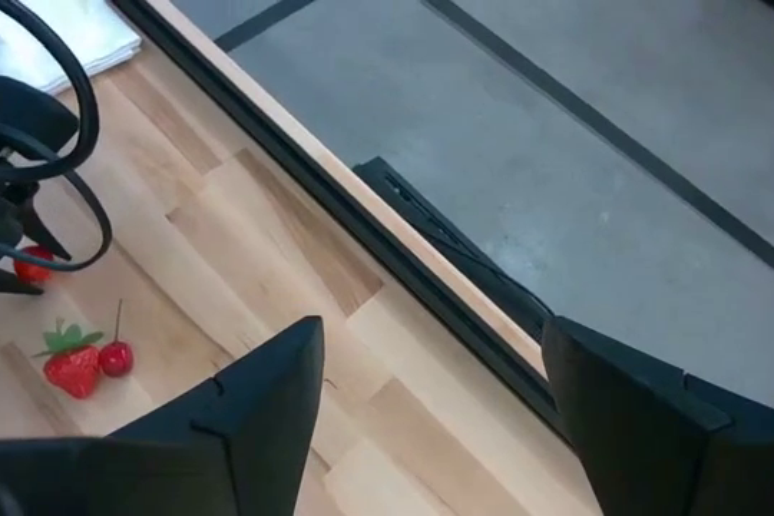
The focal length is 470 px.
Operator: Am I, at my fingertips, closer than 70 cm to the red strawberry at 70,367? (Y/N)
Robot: Y
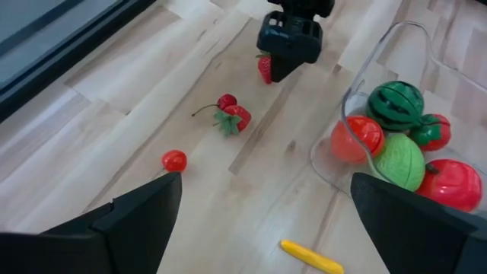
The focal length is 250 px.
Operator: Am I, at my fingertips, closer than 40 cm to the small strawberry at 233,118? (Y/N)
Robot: Y
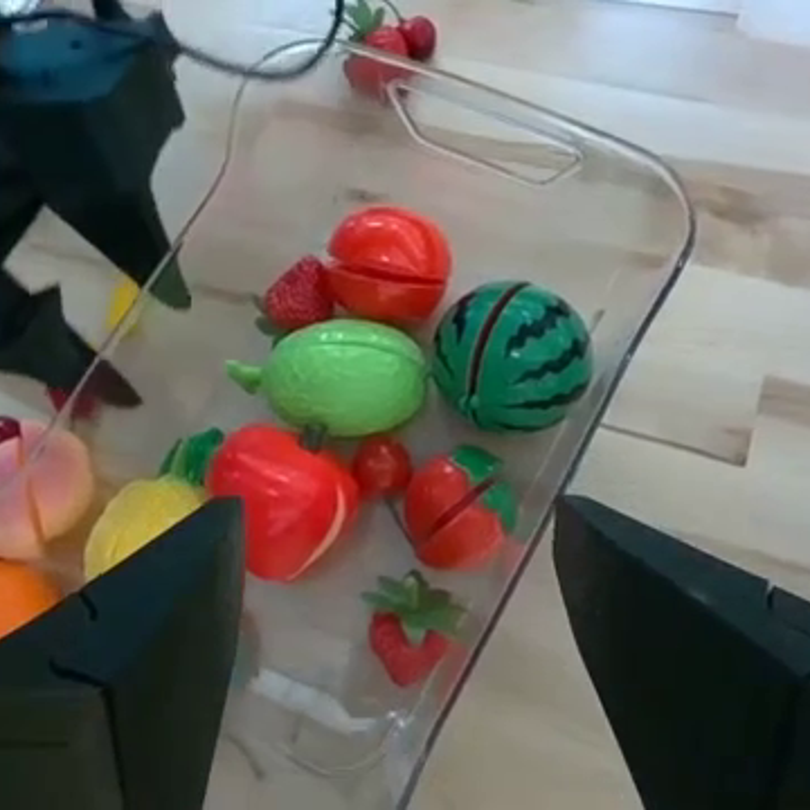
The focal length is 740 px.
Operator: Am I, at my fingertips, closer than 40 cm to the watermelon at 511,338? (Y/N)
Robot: Y
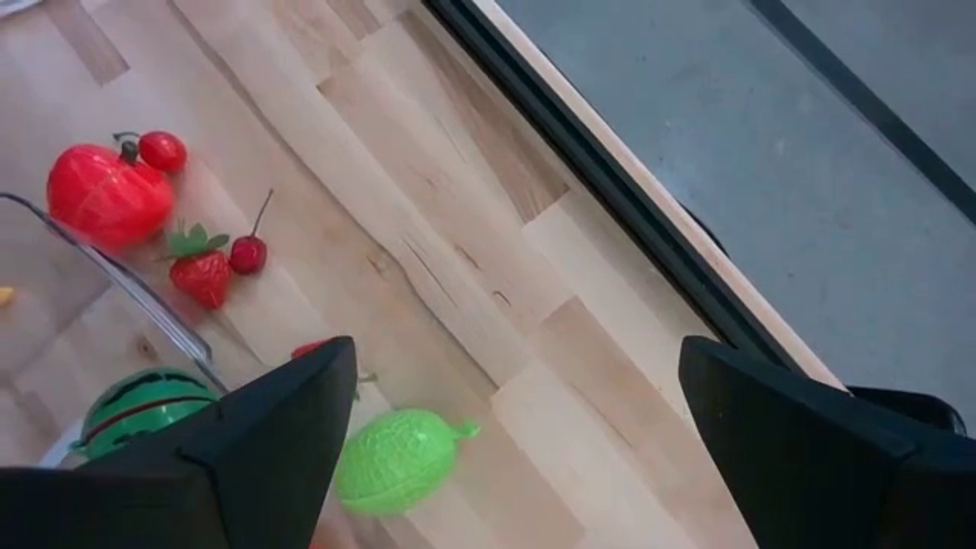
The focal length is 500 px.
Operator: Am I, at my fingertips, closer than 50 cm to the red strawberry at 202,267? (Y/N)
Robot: Y
